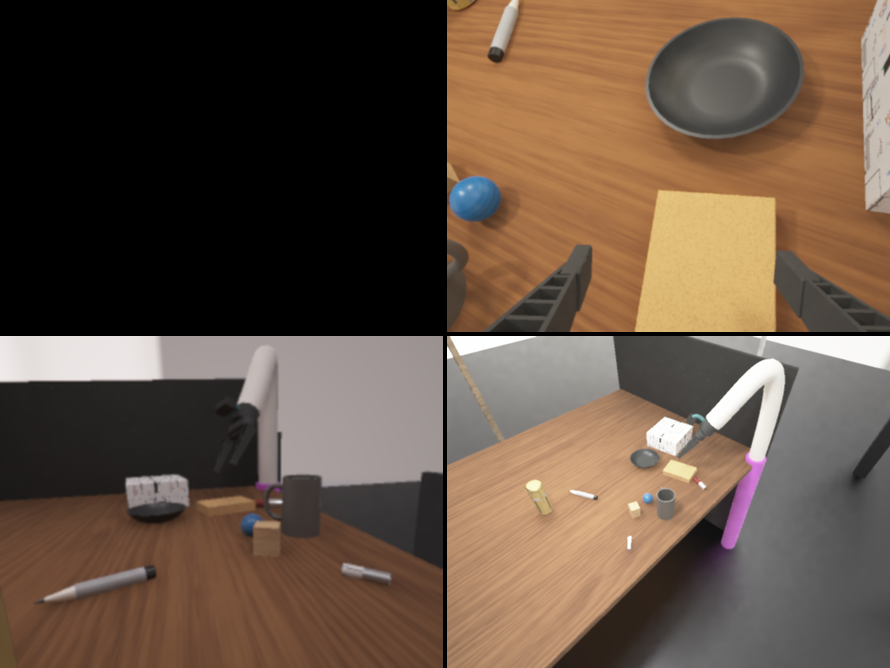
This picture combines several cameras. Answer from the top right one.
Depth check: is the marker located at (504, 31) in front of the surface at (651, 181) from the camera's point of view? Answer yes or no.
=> No
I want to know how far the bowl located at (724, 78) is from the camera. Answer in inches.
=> 11.6 inches
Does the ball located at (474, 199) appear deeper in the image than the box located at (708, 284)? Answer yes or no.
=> Yes
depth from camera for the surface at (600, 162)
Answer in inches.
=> 11.4 inches
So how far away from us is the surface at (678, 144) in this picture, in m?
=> 0.279 metres
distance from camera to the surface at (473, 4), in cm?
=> 46.8 centimetres
